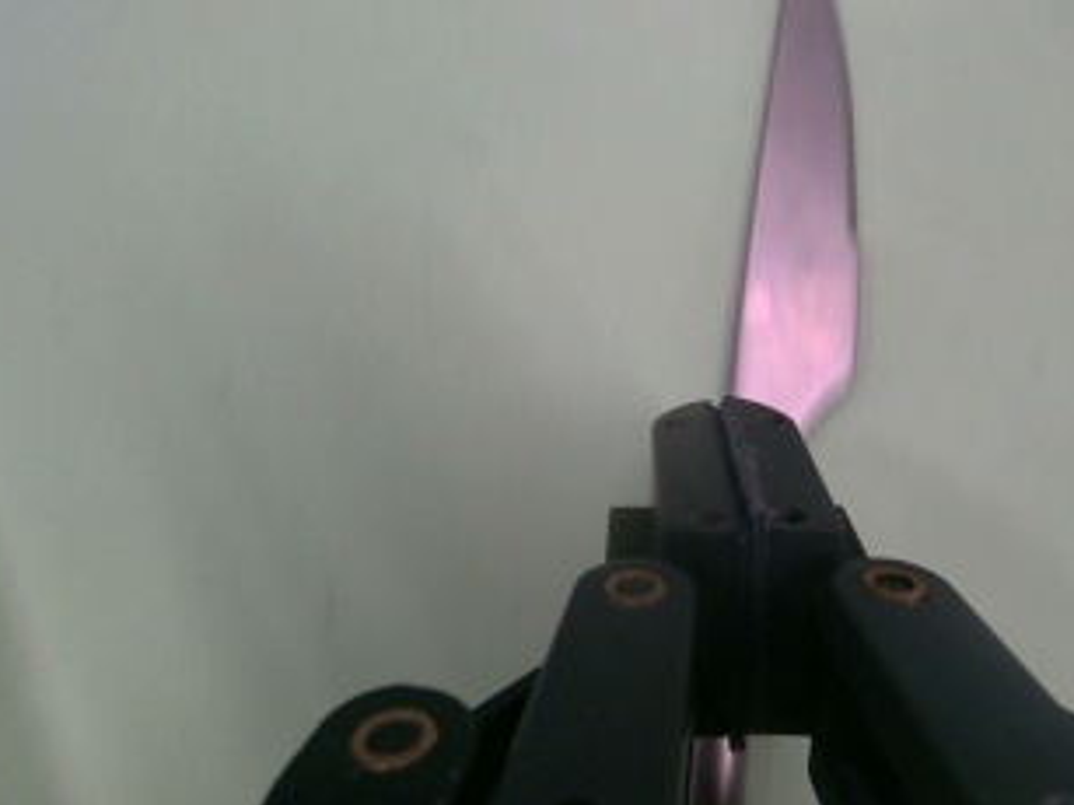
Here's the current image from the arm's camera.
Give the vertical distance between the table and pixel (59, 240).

0 millimetres

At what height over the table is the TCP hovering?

23 millimetres

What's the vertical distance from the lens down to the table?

134 millimetres

